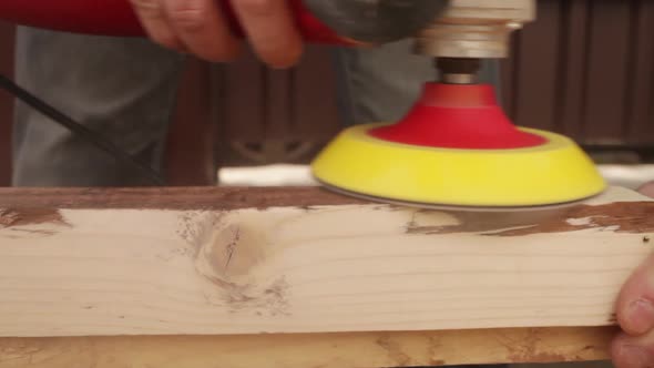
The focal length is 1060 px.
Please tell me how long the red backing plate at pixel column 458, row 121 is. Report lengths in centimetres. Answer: Around 8.2cm
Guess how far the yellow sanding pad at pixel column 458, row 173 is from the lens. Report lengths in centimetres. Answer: Around 46.4cm
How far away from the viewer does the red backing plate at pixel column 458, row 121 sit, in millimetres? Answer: Around 494mm
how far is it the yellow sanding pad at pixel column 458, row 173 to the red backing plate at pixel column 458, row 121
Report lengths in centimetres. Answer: Around 3.9cm
